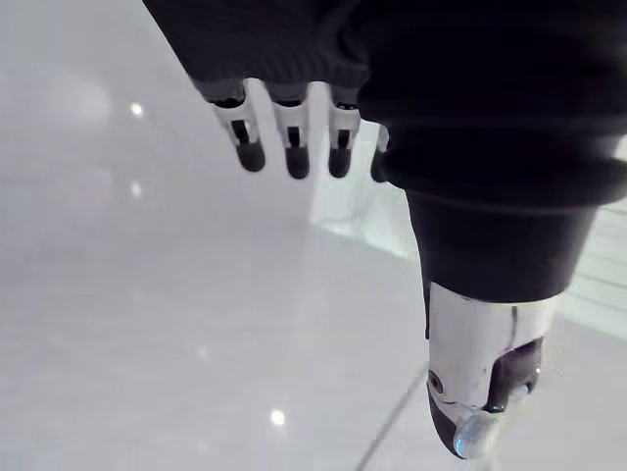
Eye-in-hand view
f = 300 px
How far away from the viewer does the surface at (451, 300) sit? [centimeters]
It's about 7.4cm away.
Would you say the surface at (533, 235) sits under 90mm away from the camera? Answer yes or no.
Yes
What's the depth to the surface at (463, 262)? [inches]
Around 2.6in.
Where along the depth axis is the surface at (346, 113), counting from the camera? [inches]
Close to 5.7in.
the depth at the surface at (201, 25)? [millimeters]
Looks like 65mm.
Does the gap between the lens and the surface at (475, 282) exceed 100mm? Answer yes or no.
No
